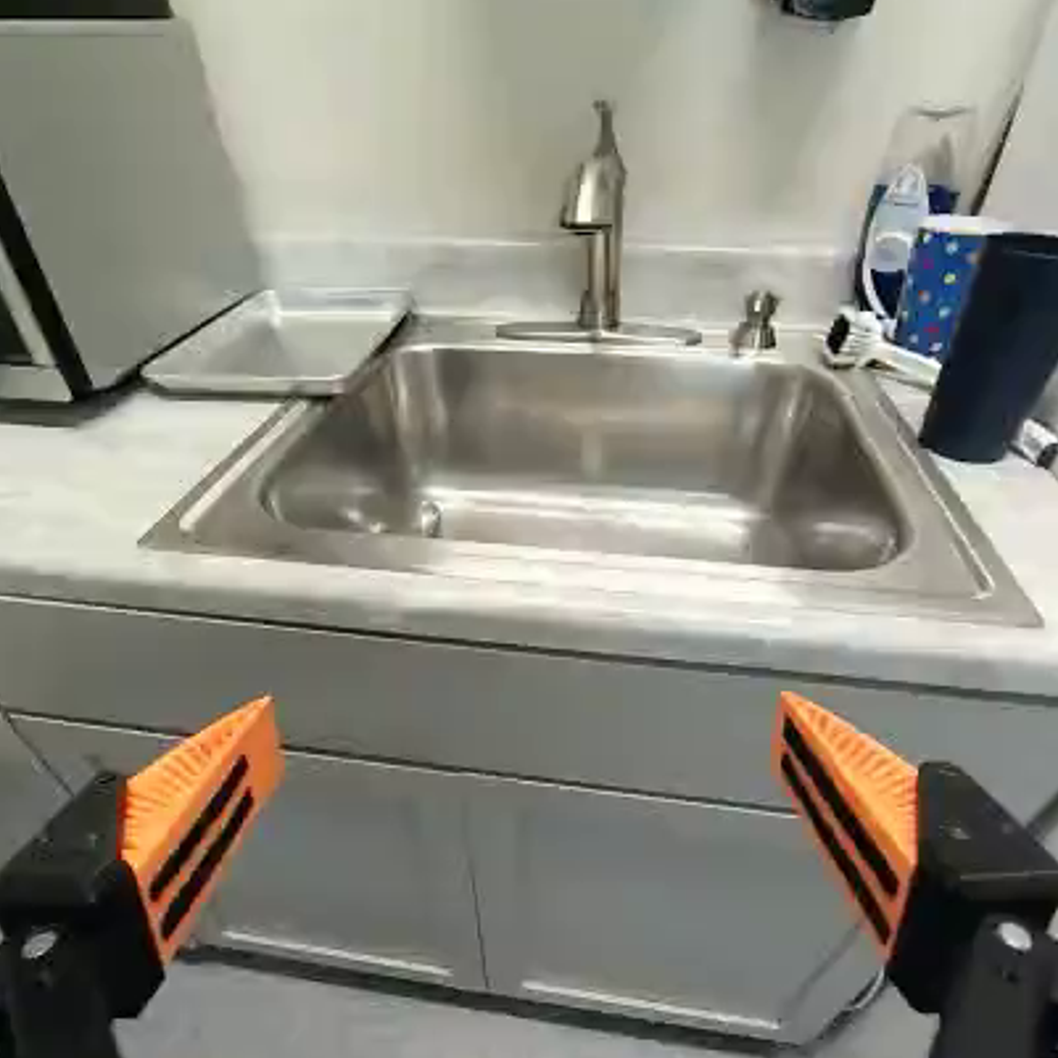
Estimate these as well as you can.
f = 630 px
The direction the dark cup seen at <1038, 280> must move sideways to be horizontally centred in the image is left.
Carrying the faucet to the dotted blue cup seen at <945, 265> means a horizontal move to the right in the frame.
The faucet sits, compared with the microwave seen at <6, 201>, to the right in the photo.
